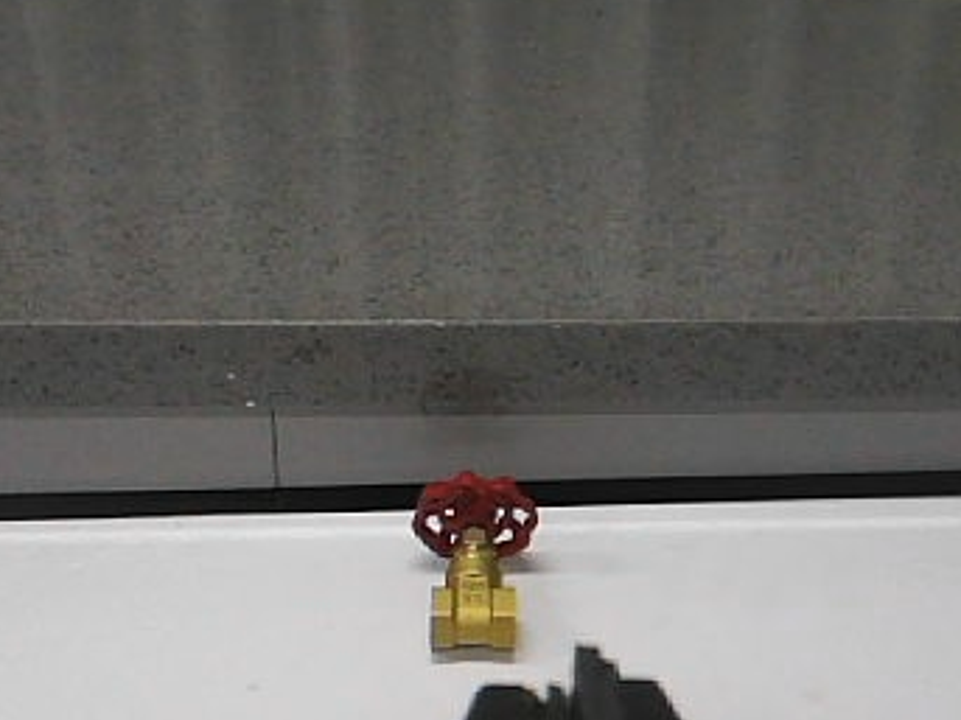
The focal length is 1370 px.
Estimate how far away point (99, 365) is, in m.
0.562
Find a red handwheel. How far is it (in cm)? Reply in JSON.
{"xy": [463, 502], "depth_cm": 55.6}
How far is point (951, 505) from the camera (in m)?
0.630
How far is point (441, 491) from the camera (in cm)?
55.8
